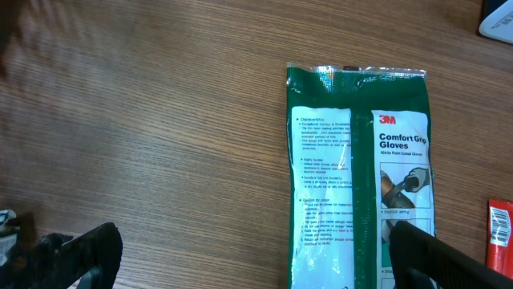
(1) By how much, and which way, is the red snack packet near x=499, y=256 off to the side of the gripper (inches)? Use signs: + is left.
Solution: -8.5
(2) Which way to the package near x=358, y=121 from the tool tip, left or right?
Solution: right
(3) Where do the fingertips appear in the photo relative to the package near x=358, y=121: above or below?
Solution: below
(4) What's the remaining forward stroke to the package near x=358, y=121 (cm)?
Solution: 14.6
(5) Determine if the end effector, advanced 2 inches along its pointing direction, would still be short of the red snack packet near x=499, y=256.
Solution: yes
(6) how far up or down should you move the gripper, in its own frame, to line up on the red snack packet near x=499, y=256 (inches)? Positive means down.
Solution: 4.6
